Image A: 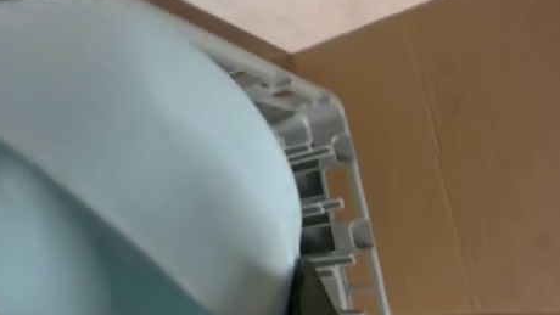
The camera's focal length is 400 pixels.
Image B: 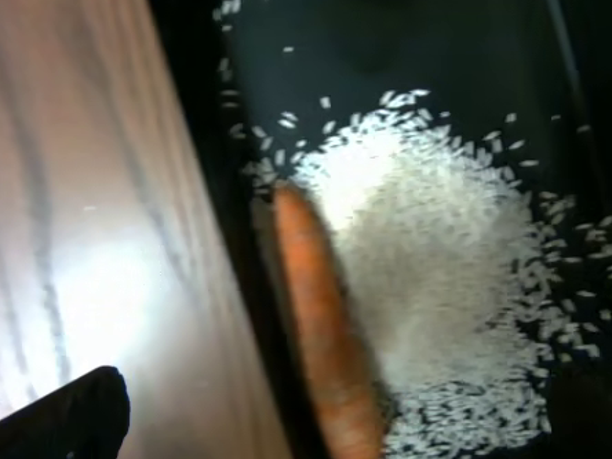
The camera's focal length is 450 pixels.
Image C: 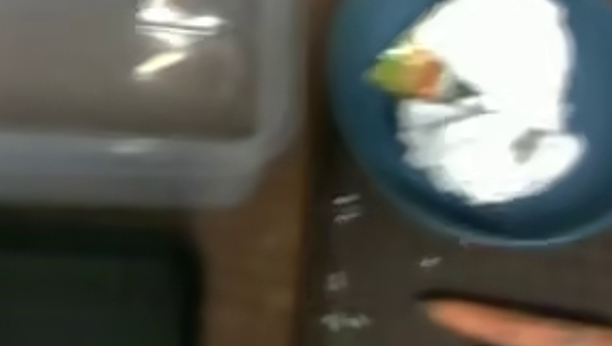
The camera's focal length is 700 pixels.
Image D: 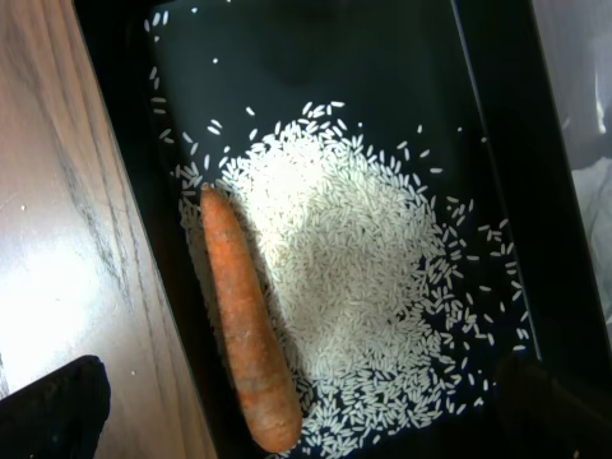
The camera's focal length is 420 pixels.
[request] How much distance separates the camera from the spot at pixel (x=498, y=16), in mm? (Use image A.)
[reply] 507 mm
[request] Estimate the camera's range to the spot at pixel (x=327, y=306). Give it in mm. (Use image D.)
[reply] 211 mm
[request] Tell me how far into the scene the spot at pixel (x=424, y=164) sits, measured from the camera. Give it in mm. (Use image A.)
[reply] 543 mm
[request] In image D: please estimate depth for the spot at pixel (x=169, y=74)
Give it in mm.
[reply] 199 mm
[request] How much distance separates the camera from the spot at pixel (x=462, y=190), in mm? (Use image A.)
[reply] 521 mm
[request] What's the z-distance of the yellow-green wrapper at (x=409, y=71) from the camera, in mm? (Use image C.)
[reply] 410 mm
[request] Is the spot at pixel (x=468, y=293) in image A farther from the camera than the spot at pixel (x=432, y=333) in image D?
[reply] Yes
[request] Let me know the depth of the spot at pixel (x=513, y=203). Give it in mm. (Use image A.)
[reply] 495 mm
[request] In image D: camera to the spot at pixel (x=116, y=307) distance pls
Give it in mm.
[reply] 200 mm
